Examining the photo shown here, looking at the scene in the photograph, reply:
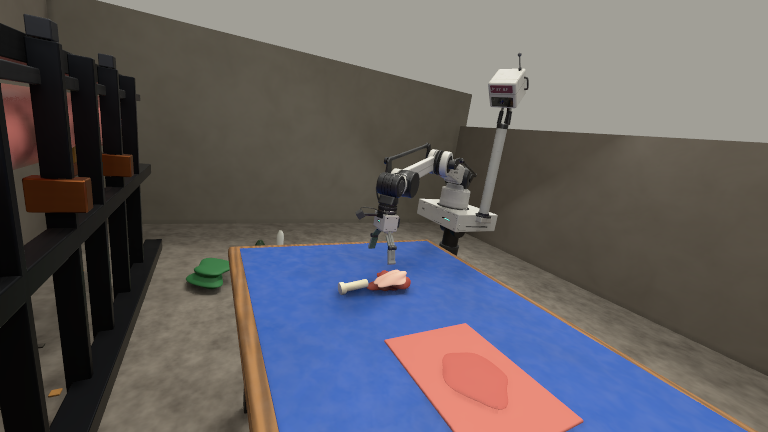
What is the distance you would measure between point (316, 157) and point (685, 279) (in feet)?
12.903

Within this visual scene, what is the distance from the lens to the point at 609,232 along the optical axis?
10.431 feet

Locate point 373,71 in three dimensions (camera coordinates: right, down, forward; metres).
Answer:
(-0.138, -1.899, 4.196)

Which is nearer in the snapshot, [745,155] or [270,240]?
[745,155]

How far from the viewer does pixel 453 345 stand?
2.748 feet

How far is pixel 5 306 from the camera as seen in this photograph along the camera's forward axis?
75.8 cm

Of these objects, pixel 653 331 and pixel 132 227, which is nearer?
pixel 132 227

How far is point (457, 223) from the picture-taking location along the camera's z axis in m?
1.718

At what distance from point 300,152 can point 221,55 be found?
129.9 centimetres

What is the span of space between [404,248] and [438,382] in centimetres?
87.3

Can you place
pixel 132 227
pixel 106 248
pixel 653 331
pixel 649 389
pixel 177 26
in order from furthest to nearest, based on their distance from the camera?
pixel 177 26 > pixel 653 331 > pixel 132 227 > pixel 106 248 > pixel 649 389

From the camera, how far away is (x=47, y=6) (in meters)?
2.736

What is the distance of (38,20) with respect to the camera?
3.191 feet

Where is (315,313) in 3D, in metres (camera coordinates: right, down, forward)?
(-0.194, 0.276, 0.903)

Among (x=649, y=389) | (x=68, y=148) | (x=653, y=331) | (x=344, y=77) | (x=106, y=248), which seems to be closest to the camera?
(x=649, y=389)

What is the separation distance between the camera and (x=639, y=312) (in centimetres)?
295.4

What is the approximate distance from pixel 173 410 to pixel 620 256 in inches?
144.13

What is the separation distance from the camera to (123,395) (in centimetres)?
142.8

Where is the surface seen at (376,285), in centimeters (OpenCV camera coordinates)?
(-2.5, 23.5, 108.1)

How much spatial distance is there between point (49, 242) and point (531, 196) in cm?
413.4

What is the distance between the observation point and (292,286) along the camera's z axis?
1.035 meters

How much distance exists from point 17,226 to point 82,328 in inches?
26.15

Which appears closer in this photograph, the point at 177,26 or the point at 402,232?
the point at 177,26
